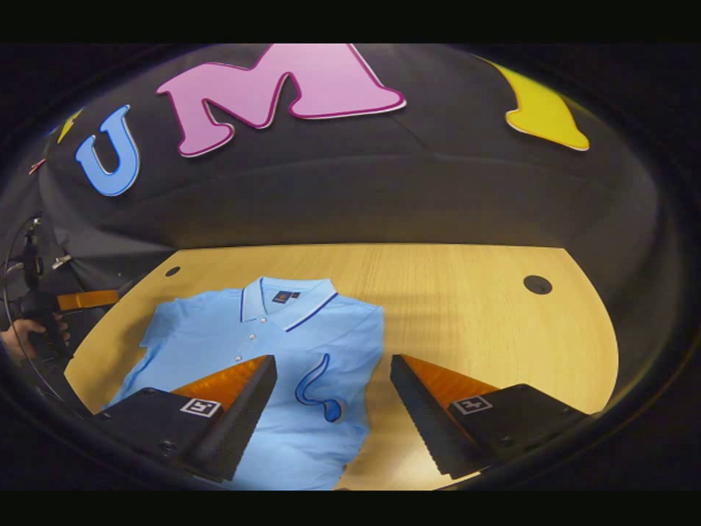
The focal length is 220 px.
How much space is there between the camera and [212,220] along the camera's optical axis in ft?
1.445

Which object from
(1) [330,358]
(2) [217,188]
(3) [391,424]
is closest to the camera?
(3) [391,424]

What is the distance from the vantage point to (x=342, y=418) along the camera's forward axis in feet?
0.597

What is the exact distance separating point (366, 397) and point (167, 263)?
700mm

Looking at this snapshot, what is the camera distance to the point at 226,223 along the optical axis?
453 mm

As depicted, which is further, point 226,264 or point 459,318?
point 226,264

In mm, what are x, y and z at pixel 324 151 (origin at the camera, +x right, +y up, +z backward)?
(-35, 196, -296)

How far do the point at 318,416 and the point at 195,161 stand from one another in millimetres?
509

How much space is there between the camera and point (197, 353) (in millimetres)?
258

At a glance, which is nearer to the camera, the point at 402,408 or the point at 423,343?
the point at 402,408

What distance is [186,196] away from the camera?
36.9cm

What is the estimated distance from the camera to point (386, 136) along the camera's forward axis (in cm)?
26.2

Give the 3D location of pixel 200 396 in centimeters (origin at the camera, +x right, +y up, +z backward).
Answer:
(-7.0, -7.1, -6.6)

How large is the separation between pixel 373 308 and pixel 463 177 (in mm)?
283

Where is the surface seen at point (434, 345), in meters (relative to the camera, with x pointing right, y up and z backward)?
(0.115, -0.120, -0.258)

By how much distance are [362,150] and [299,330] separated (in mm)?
316

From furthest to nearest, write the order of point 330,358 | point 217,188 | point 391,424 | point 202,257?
point 202,257 → point 217,188 → point 330,358 → point 391,424

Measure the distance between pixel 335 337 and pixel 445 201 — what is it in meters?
0.311

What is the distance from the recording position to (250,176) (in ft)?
1.114

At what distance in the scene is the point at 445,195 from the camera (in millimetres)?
337

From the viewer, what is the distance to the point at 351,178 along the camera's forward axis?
1.109ft

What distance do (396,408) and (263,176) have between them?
1.443ft

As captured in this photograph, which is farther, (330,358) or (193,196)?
(193,196)
